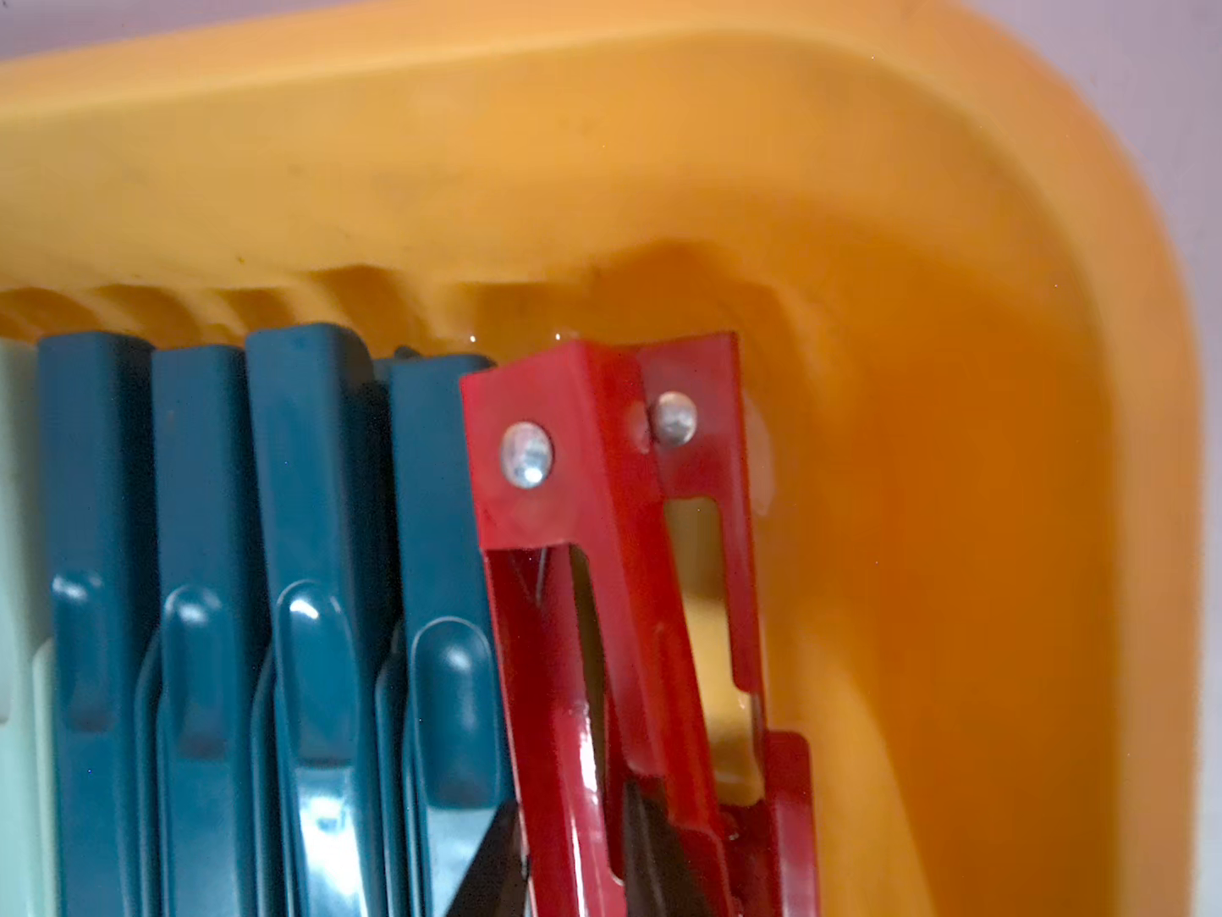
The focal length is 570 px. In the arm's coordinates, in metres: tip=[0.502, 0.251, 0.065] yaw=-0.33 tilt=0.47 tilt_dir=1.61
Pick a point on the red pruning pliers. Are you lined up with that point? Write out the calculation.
Red pruning pliers: pixel (563, 561)
Going straight down, the gripper lands at: (599, 813)
Error right in the picture ~ -0.007 m
Error up in the picture ~ 0.042 m
Picture right, in the arm's axes = (cos(yaw), sin(yaw)) = (cos(-0.33), sin(-0.33)) = (0.946, -0.324)
Picture up, in the arm's axes = (-sin(yaw), cos(yaw)) = (0.324, 0.946)
Move = error right * picture right + error up * picture up = -0.007 * (0.946, -0.324) + 0.042 * (0.324, 0.946) = (0.007, 0.042) m
Goal = tip + move = (0.502, 0.251) + (0.007, 0.042) = (0.509, 0.293) m
Length of the move = sqrt(0.007**2 + 0.042**2) = 0.043 m
Lined up (within 0.02 m)? 0.043 >= 0.02, so no
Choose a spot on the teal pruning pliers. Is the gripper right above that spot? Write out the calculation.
Teal pruning pliers: pixel (443, 546)
Going straight down, the gripper lands at: (599, 813)
Error right in the picture ~ -0.032 m
Error up in the picture ~ 0.043 m
Picture right, in the arm's axes = (cos(yaw), sin(yaw)) = (cos(-0.33), sin(-0.33)) = (0.946, -0.324)
Picture up, in the arm's axes = (-sin(yaw), cos(yaw)) = (0.324, 0.946)
Move = error right * picture right + error up * picture up = -0.032 * (0.946, -0.324) + 0.043 * (0.324, 0.946) = (-0.016, 0.051) m
Goal = tip + move = (0.502, 0.251) + (-0.016, 0.051) = (0.486, 0.302) m
Length of the move = sqrt((-0.016)**2 + 0.051**2) = 0.053 m
Lined up (within 0.02 m)? 0.053 >= 0.02, so no
